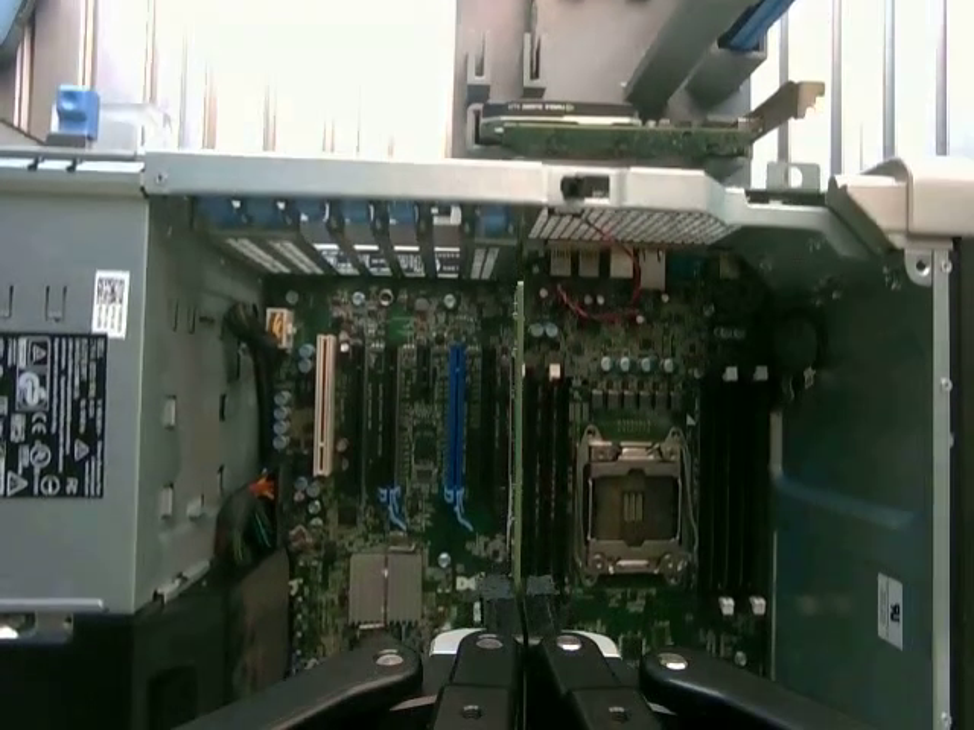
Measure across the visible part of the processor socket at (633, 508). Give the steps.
Real size ≈ 8.4 cm
Endpoints: (633, 441), (633, 572)
Size in the image = 572 − 441 = 131 px
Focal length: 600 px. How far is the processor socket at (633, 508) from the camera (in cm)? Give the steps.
Distance = focal length × real size ÷ size in the image = 600 × 8.4 ÷ 131 = 38.5 cm
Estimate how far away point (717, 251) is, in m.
0.369
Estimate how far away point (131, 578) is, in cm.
23.1
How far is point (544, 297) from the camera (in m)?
0.379
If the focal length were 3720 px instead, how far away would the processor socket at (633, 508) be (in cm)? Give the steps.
Distance = focal length × real size ÷ size in the image = 3720 × 8.4 ÷ 131 = 238.5 cm
